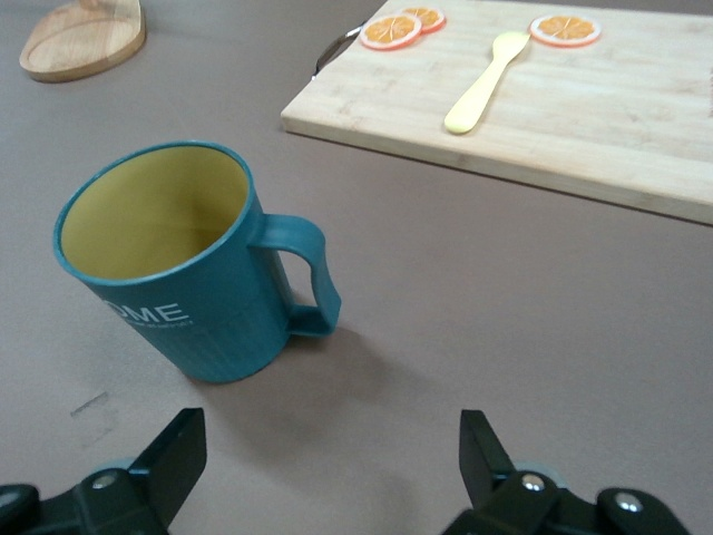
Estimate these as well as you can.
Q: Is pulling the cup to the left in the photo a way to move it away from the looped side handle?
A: Yes
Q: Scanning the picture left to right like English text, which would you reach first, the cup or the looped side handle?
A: The cup
